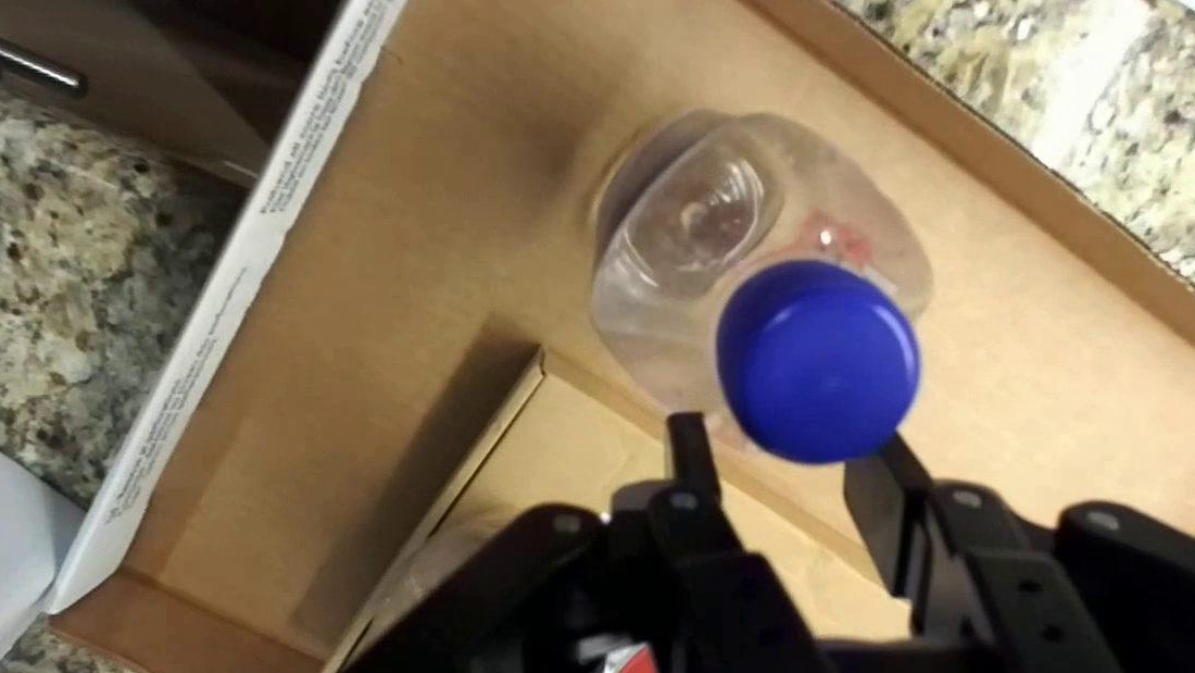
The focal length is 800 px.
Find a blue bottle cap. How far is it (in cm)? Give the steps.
Location: (816, 335)
Opposite edges: (721, 317), (907, 410)
Size in pixels = √((907 − 721)² + (410 − 317)²) = 208 px
Actual size ≈ 3.2 cm
Depth = focal length × actual size / size in pixels = 800 × 3.2 / 208 = 12.3 cm
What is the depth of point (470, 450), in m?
0.291
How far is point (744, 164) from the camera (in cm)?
15.0
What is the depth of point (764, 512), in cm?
31.0
